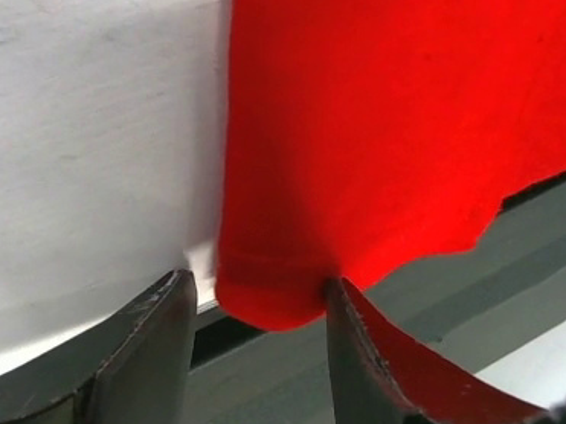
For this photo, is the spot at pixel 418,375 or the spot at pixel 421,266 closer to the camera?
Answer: the spot at pixel 418,375
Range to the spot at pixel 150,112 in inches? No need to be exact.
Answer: 4 inches
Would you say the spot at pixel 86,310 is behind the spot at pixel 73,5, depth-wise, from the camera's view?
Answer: yes
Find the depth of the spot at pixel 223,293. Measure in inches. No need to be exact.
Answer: 6 inches
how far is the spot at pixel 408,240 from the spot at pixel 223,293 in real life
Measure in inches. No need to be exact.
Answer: 2 inches
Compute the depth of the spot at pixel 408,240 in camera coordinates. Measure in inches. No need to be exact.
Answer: 7 inches
